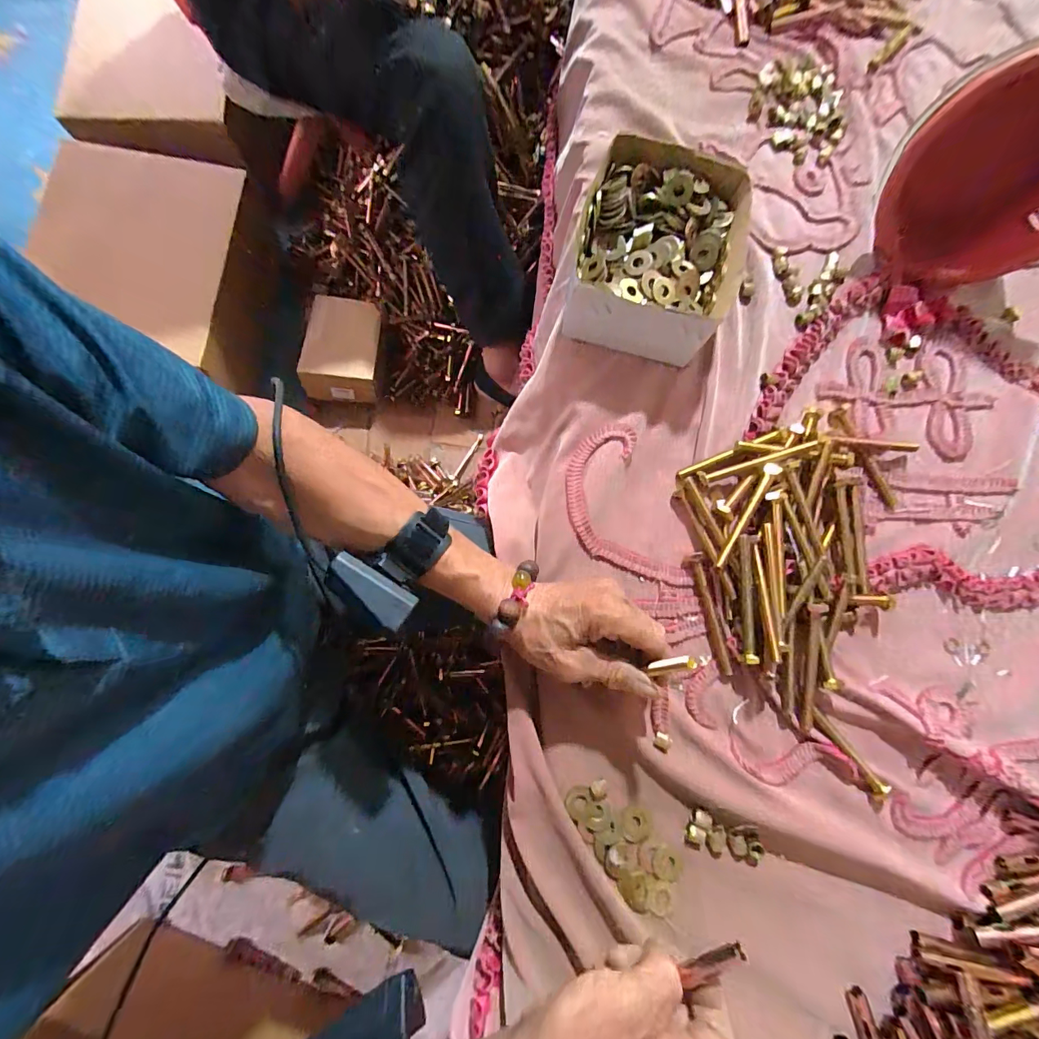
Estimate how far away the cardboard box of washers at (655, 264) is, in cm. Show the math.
Edge pixels: (688, 148), (632, 355)
Physical span ≈ 20.3 cm
Span in the image = sqrt((688 - 632)^2 + (355 - 148)^2) = 214 px
Focal length ≈ 460 px
Depth = focal length * physical span / span in the image = 460 * 20.3 / 214 = 43.6 cm
